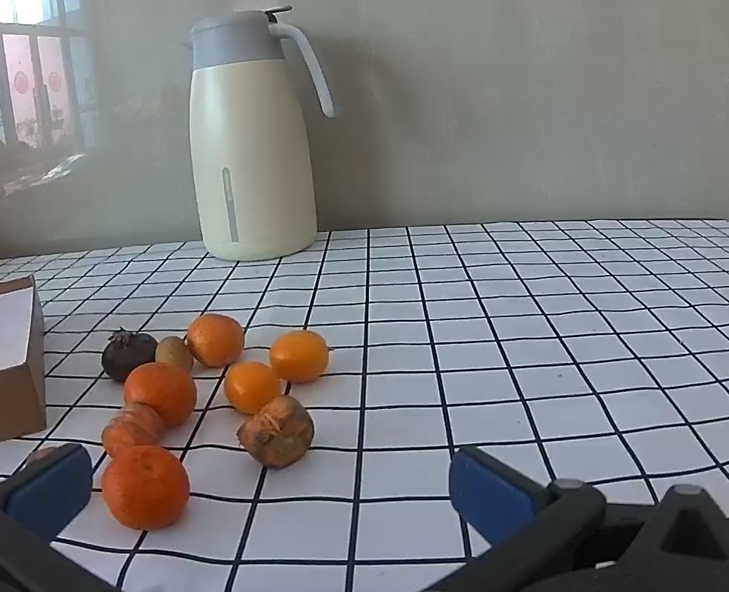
viewer distance to the tabletop seen at x=546, y=350 (inches): 14.5
the spot at x=347, y=184 z distance from camera (inches): 27.4
distance from camera to the spot at x=638, y=166 (inches): 26.6
